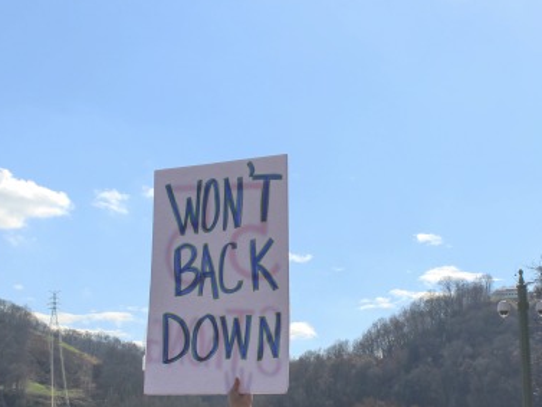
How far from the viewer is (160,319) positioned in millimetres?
4087

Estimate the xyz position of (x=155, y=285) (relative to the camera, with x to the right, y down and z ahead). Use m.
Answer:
(-0.48, 0.35, 4.12)

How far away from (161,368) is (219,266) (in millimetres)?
482

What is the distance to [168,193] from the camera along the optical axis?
4.19 metres

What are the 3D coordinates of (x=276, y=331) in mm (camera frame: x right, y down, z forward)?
(23, 511, 3855)

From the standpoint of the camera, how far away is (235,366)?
3841 mm

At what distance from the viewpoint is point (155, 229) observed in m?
4.17

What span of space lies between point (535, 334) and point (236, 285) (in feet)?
85.1

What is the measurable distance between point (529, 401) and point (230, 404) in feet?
56.6

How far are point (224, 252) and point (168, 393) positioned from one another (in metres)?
0.62

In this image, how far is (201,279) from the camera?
160 inches

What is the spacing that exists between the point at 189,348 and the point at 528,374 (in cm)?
1690

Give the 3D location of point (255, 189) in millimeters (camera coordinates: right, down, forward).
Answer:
(-65, -58, 4048)

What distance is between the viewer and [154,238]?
4.16m

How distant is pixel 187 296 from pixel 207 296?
0.10 m

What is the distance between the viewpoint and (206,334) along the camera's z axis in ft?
13.0

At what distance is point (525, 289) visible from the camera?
2063 cm

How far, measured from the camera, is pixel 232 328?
155 inches
